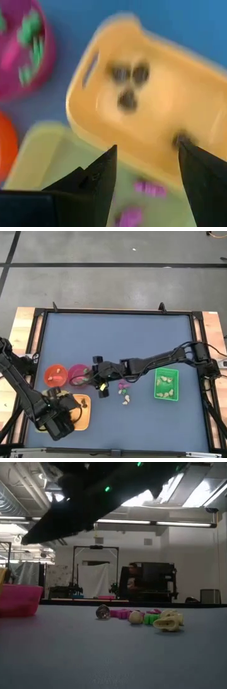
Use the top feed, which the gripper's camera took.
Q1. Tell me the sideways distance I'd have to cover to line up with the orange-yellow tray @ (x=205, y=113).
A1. right 7.6 centimeters

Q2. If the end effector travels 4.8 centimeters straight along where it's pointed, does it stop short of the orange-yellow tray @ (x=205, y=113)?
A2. yes

